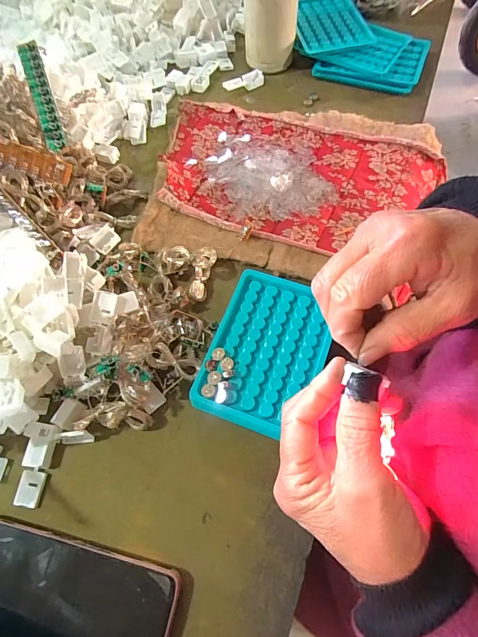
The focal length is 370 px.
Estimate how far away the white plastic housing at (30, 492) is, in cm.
30.0
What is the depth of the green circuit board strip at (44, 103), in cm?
38.5
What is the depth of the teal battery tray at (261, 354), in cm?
32.2
